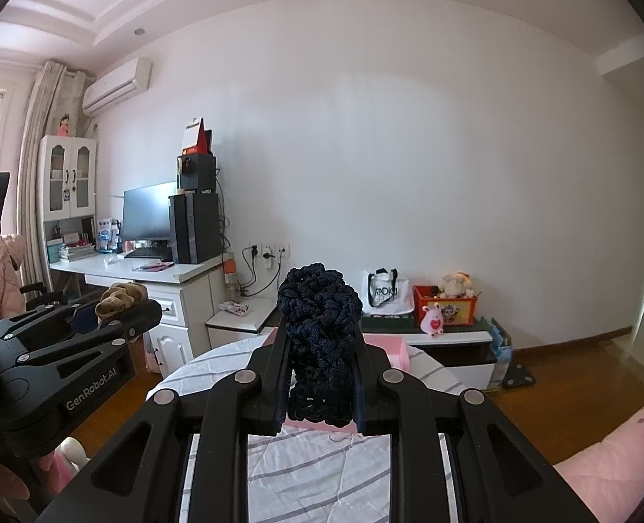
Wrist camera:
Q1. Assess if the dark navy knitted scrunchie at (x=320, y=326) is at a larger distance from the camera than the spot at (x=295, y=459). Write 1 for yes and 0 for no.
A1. 0

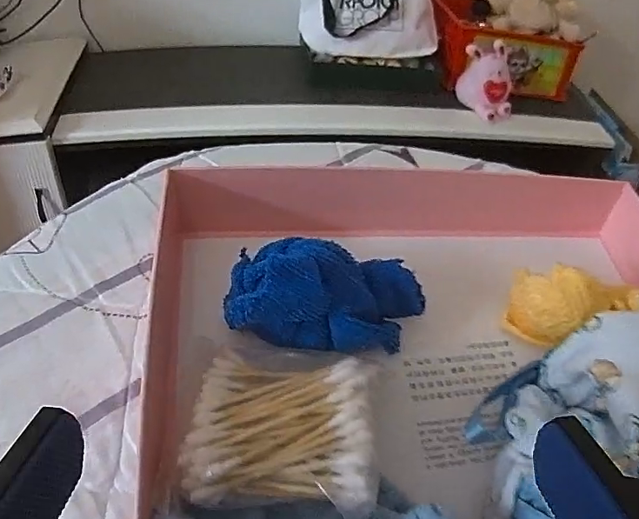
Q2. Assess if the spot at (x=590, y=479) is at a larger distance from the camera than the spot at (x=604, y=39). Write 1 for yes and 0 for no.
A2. 0

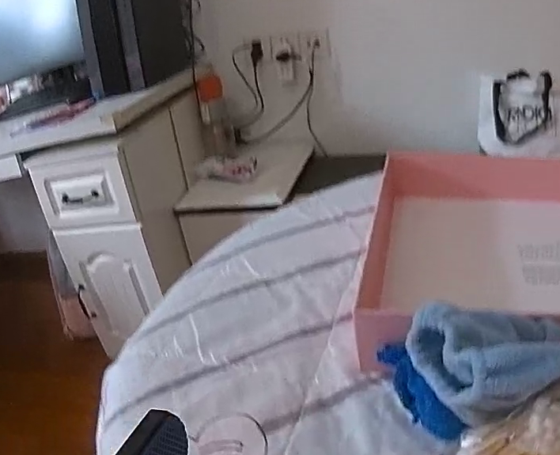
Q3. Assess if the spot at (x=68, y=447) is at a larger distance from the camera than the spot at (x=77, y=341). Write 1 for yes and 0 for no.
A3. 0

